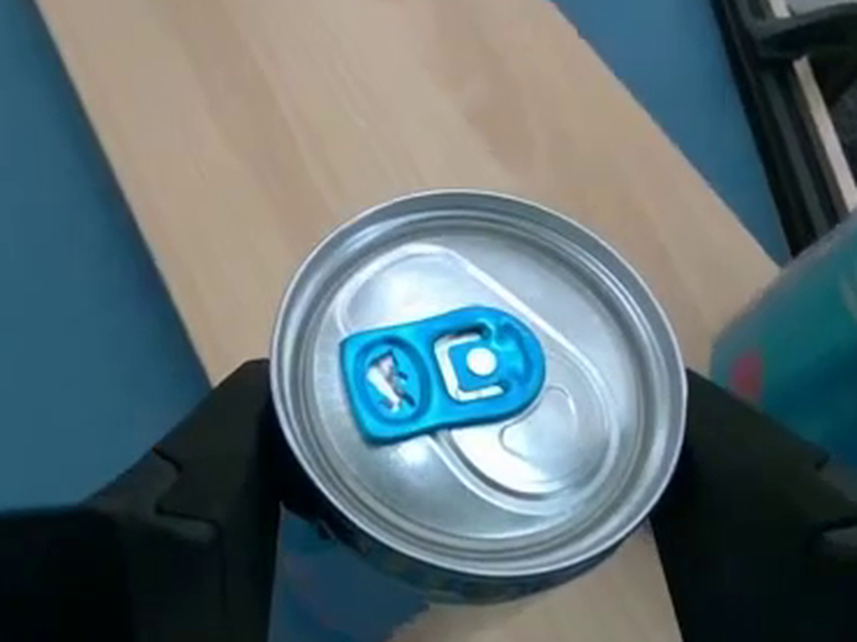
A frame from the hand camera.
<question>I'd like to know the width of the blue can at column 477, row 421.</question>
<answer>52 mm.</answer>
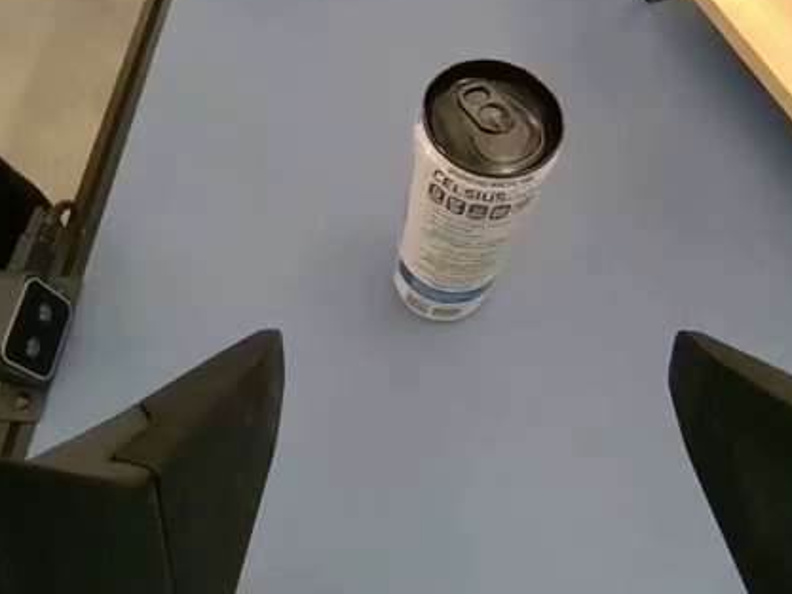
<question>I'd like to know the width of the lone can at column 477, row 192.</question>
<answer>48 mm.</answer>
